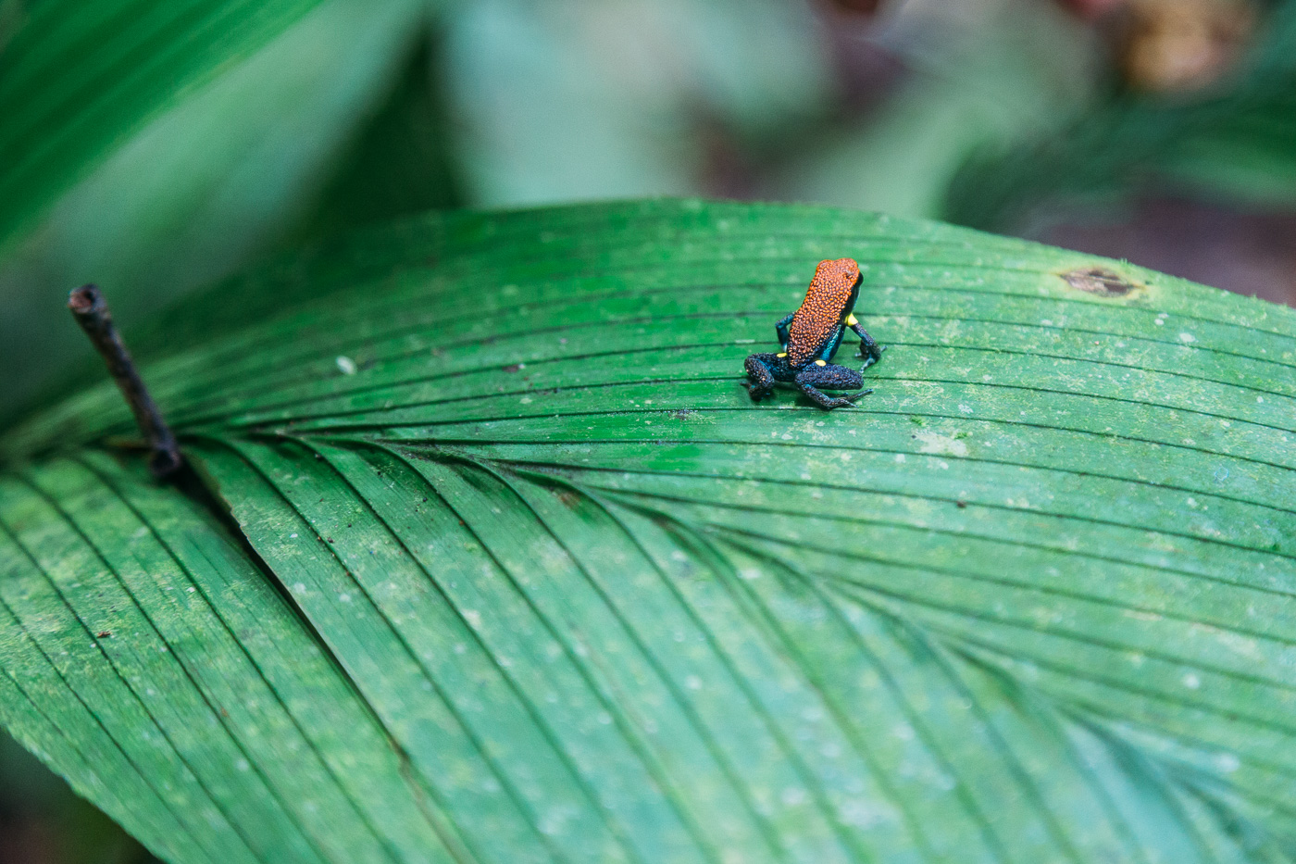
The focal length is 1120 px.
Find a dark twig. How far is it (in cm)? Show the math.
Location: (126, 376)
Edge pixels: (80, 288), (174, 469)
Apparent size = √((174 - 80)² + (469 - 288)²) = 204 px
Real size ≈ 3.0 cm
Depth = focal length × real size / apparent size = 1120 × 3.0 / 204 = 16.5 cm
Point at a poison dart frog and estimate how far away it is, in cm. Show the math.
Location: (818, 340)
Edge pixels: (757, 401), (857, 264)
Apparent size = √((857 - 757)² + (401 - 264)²) = 170 px
Real size ≈ 2.4 cm
Depth = focal length × real size / apparent size = 1120 × 2.4 / 170 = 15.8 cm
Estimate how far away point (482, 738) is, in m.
0.124
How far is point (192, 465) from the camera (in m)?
0.170
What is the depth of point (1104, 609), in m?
0.125
